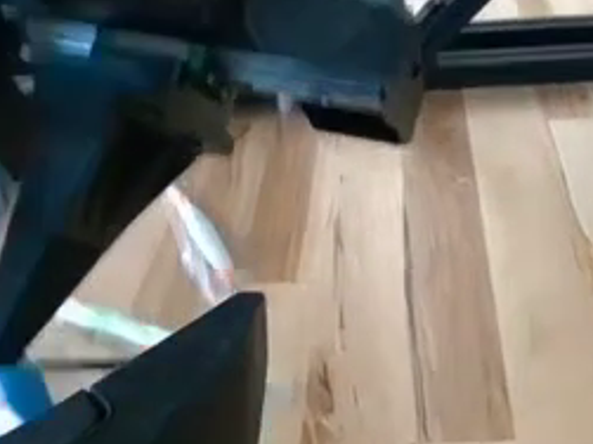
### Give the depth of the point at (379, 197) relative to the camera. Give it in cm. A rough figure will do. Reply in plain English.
The point at (379, 197) is at a depth of 46 cm.

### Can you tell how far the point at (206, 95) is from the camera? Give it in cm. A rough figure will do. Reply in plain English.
The point at (206, 95) lies at roughly 19 cm from the camera.

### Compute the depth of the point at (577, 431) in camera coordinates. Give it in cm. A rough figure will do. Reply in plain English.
Along the camera's viewing axis, the point at (577, 431) is 31 cm out.

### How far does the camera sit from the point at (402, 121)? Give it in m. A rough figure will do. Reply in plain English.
Measured from the camera, the point at (402, 121) is 0.18 m away.

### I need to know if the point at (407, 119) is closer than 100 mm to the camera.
no

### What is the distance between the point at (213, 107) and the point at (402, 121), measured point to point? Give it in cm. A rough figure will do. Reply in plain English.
The distance separating the point at (213, 107) and the point at (402, 121) is roughly 5 cm.

